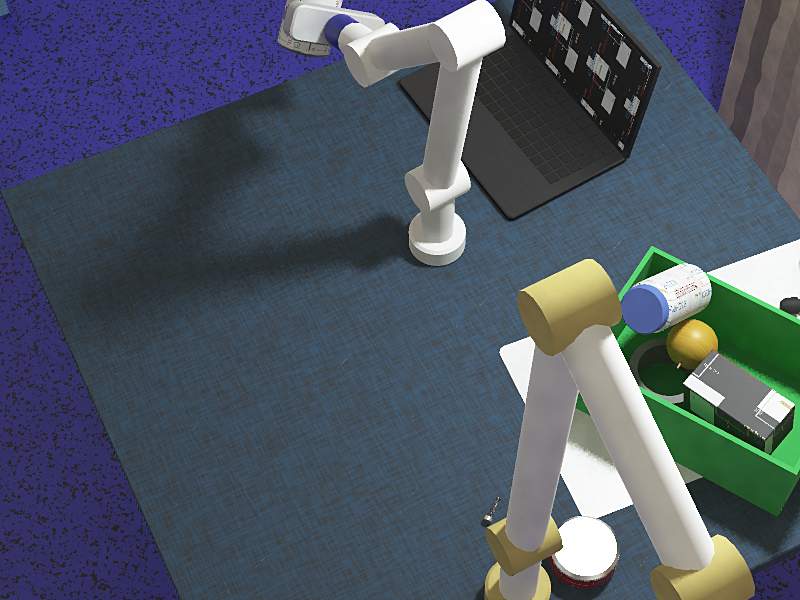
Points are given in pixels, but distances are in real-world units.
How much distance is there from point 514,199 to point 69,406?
1040 millimetres

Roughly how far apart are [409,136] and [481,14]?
0.568m

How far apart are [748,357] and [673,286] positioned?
0.710 feet

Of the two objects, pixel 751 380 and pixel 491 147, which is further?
pixel 491 147

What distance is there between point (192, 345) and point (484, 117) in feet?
1.811

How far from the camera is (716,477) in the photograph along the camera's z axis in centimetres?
199.0

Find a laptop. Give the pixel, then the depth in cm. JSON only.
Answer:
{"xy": [550, 102], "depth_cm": 232.1}

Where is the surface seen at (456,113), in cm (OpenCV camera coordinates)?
(6.7, -22.2, 188.2)

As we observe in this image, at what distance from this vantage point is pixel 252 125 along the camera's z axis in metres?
2.323

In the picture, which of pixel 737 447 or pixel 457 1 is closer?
pixel 737 447

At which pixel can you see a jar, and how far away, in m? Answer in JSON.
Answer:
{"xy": [666, 299], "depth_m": 1.928}

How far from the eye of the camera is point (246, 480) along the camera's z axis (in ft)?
6.613

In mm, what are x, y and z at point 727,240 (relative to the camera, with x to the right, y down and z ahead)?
(457, -83, 2201)

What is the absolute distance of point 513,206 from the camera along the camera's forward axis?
7.294ft

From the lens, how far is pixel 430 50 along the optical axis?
181.8 centimetres

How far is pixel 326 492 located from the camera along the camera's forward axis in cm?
200.5

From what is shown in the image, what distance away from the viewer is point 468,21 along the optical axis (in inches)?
68.71

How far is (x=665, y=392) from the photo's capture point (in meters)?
2.070

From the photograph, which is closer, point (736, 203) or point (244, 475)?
point (244, 475)
